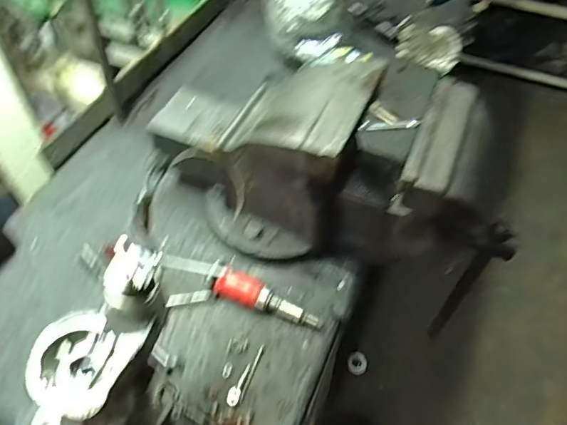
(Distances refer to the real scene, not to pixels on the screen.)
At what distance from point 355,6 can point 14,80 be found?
0.817 m

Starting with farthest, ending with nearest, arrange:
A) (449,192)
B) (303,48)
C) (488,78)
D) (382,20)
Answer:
(488,78) > (382,20) > (303,48) > (449,192)

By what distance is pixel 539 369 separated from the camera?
161.0 centimetres

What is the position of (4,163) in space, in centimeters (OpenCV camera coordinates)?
(-56.5, -9.9, 92.0)

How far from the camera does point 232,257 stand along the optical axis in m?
0.754

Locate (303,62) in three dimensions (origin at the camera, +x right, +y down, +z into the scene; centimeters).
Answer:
(4.6, -34.1, 103.2)

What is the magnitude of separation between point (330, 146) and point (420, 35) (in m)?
0.832

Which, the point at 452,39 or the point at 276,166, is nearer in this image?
the point at 276,166

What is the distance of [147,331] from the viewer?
1.446 ft

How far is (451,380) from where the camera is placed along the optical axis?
1489 mm

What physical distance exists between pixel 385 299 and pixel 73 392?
129.7cm

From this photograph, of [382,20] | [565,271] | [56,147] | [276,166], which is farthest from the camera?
[565,271]

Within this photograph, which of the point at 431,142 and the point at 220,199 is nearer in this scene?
the point at 431,142

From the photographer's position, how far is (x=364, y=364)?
151.0cm

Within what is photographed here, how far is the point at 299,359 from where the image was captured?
2.156ft

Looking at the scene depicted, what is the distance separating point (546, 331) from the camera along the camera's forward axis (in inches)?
64.61

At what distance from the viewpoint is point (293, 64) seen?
105.5 centimetres

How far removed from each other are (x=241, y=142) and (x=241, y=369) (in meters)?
0.321

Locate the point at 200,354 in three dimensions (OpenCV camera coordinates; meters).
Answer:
(-0.120, 0.205, 0.657)

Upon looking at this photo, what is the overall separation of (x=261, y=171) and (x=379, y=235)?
21.9cm

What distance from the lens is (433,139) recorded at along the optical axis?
1.774 ft

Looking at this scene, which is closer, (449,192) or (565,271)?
(449,192)

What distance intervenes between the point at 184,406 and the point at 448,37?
42.46 inches
